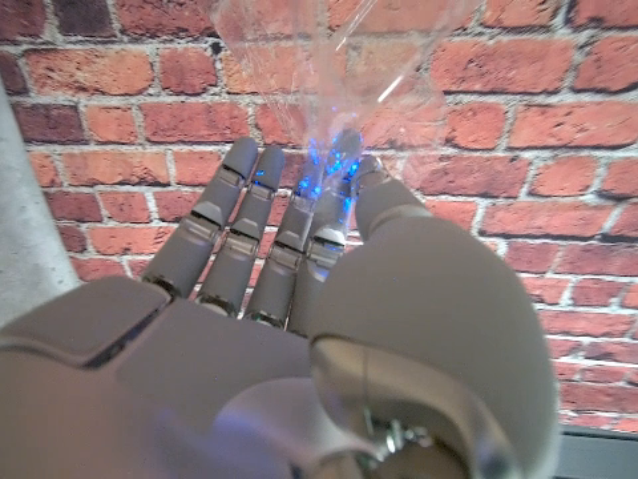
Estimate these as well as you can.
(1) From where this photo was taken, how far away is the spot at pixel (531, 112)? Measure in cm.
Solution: About 45.8 cm from the camera.
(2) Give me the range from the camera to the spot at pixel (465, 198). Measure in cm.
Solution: Roughly 51.4 cm.
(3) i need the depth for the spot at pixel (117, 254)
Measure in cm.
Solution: Somewhere near 56.3 cm.
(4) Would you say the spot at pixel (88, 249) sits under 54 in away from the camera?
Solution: yes
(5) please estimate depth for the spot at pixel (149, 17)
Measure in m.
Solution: Estimated at 0.400 m.
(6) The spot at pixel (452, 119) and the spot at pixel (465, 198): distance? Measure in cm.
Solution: That's roughly 12.2 cm.
